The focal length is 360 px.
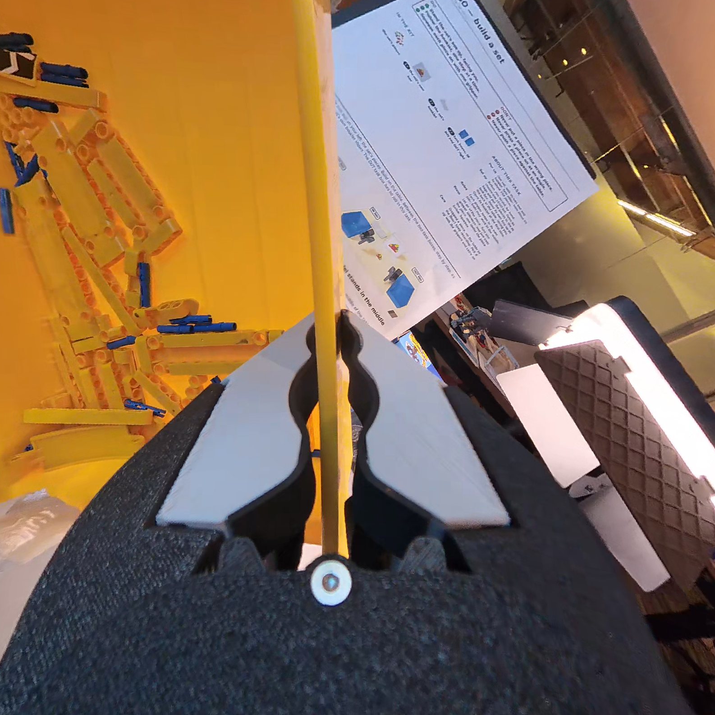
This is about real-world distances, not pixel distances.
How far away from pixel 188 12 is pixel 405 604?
0.765 feet

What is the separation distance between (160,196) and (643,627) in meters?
0.229

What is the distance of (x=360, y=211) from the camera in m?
0.351

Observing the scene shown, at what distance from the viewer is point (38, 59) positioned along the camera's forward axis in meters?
0.166

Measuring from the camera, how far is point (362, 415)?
0.107 metres

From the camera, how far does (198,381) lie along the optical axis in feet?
0.686

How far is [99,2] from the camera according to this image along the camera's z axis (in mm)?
158

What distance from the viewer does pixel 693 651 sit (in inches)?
144.18

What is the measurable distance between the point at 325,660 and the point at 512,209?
42.2cm

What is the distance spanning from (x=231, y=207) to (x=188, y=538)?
16.7 centimetres

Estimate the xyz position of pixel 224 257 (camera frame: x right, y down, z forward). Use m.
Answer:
(-0.072, -0.054, 0.189)

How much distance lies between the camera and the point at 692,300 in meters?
3.726

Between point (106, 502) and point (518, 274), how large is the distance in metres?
2.994

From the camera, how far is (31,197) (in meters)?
0.183

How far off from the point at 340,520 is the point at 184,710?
83 millimetres

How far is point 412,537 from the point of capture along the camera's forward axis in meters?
0.069

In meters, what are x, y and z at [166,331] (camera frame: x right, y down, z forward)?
(-0.110, -0.015, 0.200)

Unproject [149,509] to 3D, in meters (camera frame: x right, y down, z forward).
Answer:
(-0.037, 0.027, 0.064)
